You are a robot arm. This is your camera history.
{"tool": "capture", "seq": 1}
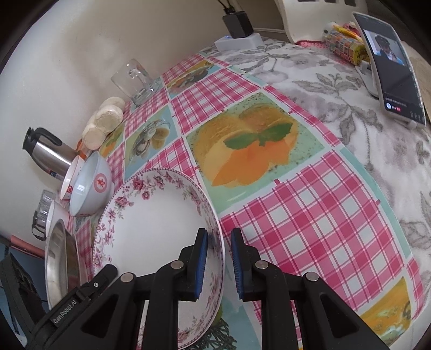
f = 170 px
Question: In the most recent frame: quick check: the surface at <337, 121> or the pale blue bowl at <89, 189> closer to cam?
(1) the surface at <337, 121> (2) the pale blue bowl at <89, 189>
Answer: 1

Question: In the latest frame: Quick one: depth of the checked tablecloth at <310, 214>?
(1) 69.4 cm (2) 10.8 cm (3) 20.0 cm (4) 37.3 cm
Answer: 2

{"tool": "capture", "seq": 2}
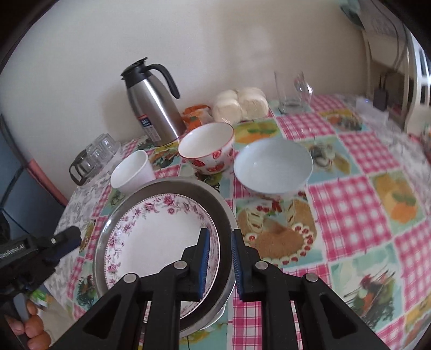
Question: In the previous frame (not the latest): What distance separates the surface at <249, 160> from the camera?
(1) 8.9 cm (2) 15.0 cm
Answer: 2

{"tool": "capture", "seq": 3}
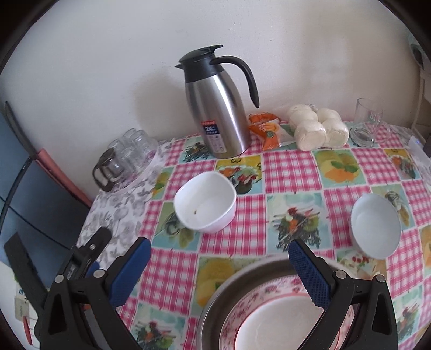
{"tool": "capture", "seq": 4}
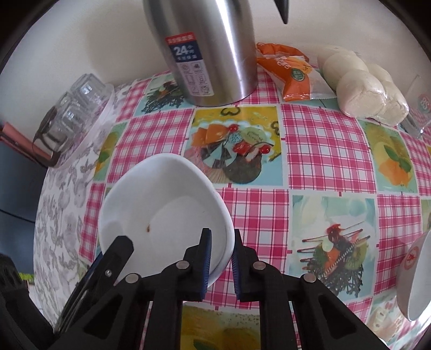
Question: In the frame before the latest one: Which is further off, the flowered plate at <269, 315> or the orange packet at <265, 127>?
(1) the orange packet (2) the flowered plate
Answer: 1

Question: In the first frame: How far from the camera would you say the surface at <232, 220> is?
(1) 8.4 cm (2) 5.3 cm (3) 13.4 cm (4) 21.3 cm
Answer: 3

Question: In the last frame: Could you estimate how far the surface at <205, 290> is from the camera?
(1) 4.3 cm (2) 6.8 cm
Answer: 2

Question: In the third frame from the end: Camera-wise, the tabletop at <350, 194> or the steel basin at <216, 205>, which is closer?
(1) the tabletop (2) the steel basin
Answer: 2

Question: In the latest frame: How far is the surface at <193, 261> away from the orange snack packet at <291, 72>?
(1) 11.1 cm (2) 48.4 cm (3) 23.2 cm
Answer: 3

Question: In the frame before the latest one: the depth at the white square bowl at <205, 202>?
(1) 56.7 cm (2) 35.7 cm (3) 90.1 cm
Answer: 2

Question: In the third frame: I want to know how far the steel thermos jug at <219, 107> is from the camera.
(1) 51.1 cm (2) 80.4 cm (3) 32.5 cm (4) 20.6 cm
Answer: 3

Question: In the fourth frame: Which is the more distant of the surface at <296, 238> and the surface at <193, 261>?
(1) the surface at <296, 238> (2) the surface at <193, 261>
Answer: 1

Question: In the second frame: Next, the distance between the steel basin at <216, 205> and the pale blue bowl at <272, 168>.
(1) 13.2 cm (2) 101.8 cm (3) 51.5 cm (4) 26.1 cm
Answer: 1

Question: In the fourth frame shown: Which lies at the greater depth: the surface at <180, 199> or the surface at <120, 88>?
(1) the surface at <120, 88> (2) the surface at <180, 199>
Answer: 1

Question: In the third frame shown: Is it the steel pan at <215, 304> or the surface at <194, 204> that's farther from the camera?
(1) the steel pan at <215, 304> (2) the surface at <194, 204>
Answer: 2

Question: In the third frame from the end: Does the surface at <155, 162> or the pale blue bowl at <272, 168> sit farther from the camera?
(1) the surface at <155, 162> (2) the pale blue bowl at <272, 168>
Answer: 1

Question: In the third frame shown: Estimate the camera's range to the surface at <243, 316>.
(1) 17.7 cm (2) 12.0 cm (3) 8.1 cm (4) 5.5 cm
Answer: 1

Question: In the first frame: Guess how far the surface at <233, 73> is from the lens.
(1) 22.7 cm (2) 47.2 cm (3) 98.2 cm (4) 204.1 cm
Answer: 1

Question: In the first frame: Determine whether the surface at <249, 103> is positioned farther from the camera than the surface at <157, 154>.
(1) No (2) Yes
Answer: 1

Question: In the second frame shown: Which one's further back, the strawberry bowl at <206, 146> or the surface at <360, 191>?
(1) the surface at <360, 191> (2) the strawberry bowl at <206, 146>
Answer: 2

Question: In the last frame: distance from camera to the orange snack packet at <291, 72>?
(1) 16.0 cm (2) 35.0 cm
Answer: 1

